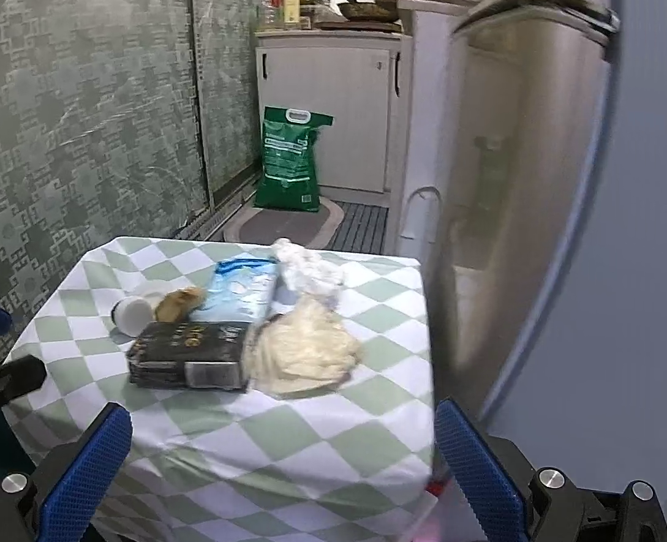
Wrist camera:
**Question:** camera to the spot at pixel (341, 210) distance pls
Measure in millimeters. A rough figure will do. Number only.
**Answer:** 1549

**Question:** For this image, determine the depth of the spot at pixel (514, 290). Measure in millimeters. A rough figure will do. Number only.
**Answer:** 188

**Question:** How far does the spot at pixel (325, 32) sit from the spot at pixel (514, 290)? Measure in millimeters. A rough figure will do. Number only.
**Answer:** 1415

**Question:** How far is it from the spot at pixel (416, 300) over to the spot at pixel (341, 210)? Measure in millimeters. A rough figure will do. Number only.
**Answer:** 1286

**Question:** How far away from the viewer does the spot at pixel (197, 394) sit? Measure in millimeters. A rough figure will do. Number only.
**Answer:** 202

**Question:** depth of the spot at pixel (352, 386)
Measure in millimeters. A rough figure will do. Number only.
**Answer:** 221

